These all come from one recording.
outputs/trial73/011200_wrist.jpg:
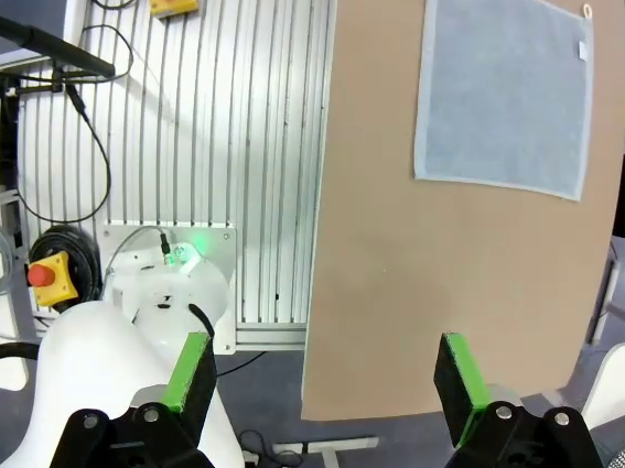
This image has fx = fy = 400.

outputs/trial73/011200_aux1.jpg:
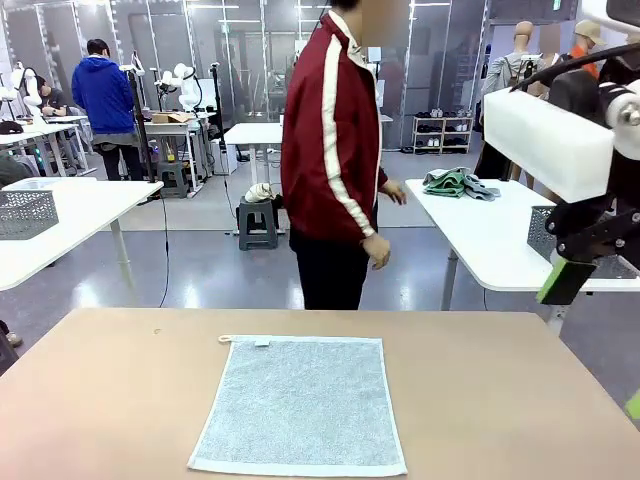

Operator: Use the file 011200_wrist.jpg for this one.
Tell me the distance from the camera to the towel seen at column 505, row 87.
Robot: 54.1 centimeters
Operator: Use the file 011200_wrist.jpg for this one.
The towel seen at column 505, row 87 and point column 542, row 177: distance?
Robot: 16.5 centimeters
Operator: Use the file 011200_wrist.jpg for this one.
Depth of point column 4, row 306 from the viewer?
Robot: 58.5 centimeters
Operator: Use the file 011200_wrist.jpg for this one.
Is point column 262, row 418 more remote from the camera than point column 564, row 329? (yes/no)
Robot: yes
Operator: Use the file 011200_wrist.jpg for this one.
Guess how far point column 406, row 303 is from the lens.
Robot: 59.9 centimeters
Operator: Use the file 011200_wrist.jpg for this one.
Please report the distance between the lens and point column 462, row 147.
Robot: 55.4 centimeters
